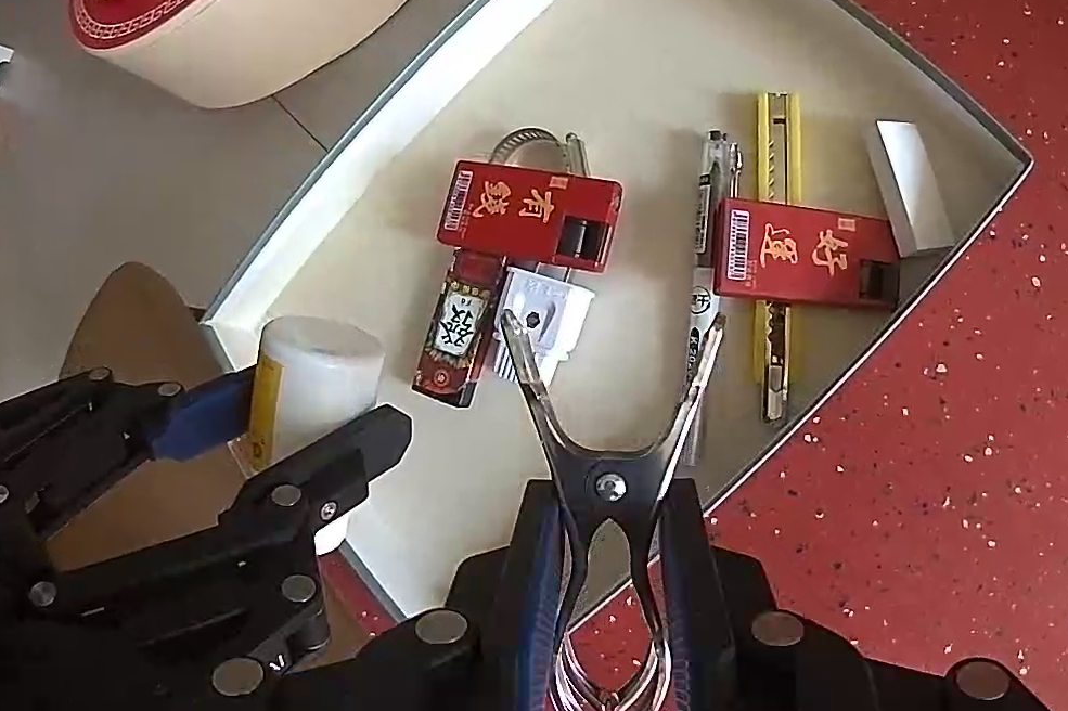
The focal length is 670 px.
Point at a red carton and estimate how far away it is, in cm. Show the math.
Pixel: (795, 255)
Edges: (804, 303), (814, 208)
Size in pixels = √((814 − 804)² + (303 − 208)²) = 96 px
True size ≈ 3.3 cm
Depth = focal length × true size / size in pixels = 670 × 3.3 / 96 = 23.0 cm
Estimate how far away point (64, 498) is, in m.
0.124
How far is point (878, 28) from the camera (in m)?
0.214
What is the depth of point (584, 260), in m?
0.233
